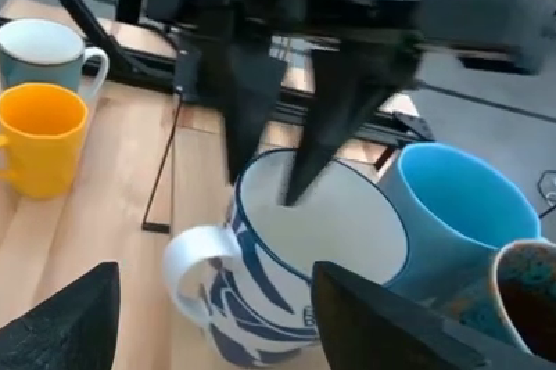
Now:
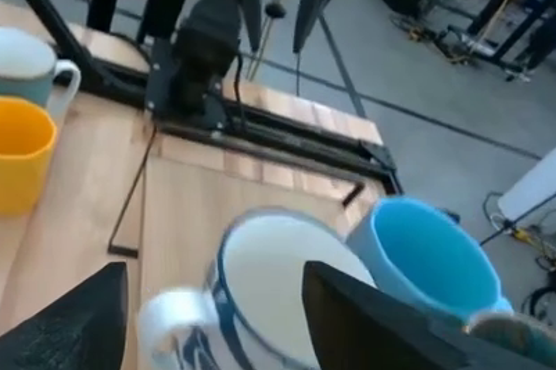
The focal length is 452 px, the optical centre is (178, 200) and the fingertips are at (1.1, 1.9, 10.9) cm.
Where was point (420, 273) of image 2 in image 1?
[455, 219]
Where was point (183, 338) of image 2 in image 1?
[209, 282]
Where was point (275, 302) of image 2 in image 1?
[301, 232]
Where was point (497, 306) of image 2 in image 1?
[534, 242]
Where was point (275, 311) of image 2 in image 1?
[300, 239]
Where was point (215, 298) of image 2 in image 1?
[236, 231]
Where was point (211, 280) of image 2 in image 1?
[230, 216]
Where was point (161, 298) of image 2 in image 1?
[183, 238]
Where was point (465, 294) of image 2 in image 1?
[501, 235]
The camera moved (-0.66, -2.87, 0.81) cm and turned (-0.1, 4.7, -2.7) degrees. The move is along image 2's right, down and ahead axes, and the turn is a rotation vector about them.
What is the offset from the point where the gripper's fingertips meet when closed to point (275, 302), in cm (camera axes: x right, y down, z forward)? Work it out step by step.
Same point in image 1: (301, 232)
Lens distortion: small
Corrected for the turn = (301, 232) rotated by (0.1, -4.7, 2.7) degrees = (260, 235)
Shift in y = 235 - 302 = -67 px
Pixels from centre = 235 - 200 = 35 px
Depth = (focal length * move down - pixels from centre * move ahead) / shift = (452 * (-2.87) - 35 * 0.81) / (-67) = (-1297.24 - 28.35) / (-67) = -1325.59 / (-67) = 19.8 cm
Right of the camera = (x - centre x) * depth / focal length = (275 - 178) * 19.8 / 452 = 4.2 cm
Down from the camera = (y - centre y) * depth / focal length = (302 - 200) * 19.8 / 452 = 4.5 cm
Offset = (right, down, depth) - fingertips = (4.2, 4.5, 19.8) - (1.1, 1.9, 10.9) = (3.1, 2.6, 8.9) cm
Between the fingers? no
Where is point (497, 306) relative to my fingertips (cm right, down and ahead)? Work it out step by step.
Same point in image 1: (534, 242)
Lens distortion: small
Corrected for the turn = (534, 242) rotated by (0.1, -4.7, 2.7) degrees = (475, 254)
Shift in y = 254 - 306 = -52 px
Pixels from centre = 254 - 200 = 54 px
Depth = (focal length * move down - pixels from centre * move ahead) / shift = (452 * (-2.87) - 54 * 0.81) / (-52) = (-1297.24 - 43.74) / (-52) = -1340.98 / (-52) = 25.8 cm
Right of the camera ~ 18.4 cm
Down from the camera ~ 6.1 cm
Offset = (right, down, depth) - fingertips = (18.4, 6.1, 25.8) - (1.1, 1.9, 10.9) = (17.3, 4.2, 14.9) cm
Between the fingers? no
